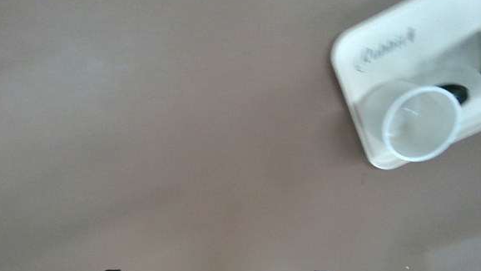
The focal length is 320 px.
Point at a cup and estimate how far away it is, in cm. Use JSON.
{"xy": [419, 122], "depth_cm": 47.0}
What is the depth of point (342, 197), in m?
0.532
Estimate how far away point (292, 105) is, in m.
0.470
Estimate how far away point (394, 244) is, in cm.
57.1
